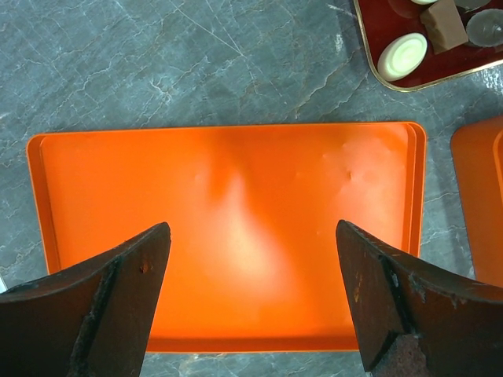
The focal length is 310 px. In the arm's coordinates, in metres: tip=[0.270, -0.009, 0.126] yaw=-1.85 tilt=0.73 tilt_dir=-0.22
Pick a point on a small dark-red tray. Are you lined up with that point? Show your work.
Small dark-red tray: at (385, 20)
Where the gripper would land if it went straight down: (260, 191)
Offset right in the image ≈ 0.095 m
Offset up in the image ≈ 0.133 m
Image right, in the arm's axes = (cos(yaw), sin(yaw)) = (cos(-1.85), sin(-1.85)) = (-0.276, -0.961)
Image up, in the arm's axes = (-sin(yaw), cos(yaw)) = (0.961, -0.276)
Move = offset right * image right + offset up * image up = 0.095 * (-0.276, -0.961) + 0.133 * (0.961, -0.276) = (0.102, -0.128) m
New position = tip + move = (0.270, -0.009) + (0.102, -0.128) = (0.372, -0.137) m
Length of the move = sqrt(0.102^2 + (-0.128)^2) = 0.164 m
Lined up (within 0.02 m)? 0.164 >= 0.02, so no
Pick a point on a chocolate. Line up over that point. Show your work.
Chocolate: at (442, 23)
Where the gripper would land if it went straight down: (260, 191)
Offset right in the image ≈ 0.130 m
Offset up in the image ≈ 0.125 m
Image right, in the arm's axes = (cos(yaw), sin(yaw)) = (cos(-1.85), sin(-1.85)) = (-0.276, -0.961)
Image up, in the arm's axes = (-sin(yaw), cos(yaw)) = (0.961, -0.276)
Move = offset right * image right + offset up * image up = 0.130 * (-0.276, -0.961) + 0.125 * (0.961, -0.276) = (0.084, -0.159) m
New position = tip + move = (0.270, -0.009) + (0.084, -0.159) = (0.354, -0.168) m
Length of the move = sqrt(0.084^2 + (-0.159)^2) = 0.180 m
Lined up before the move (within 0.02 m)? 0.180 >= 0.02, so no
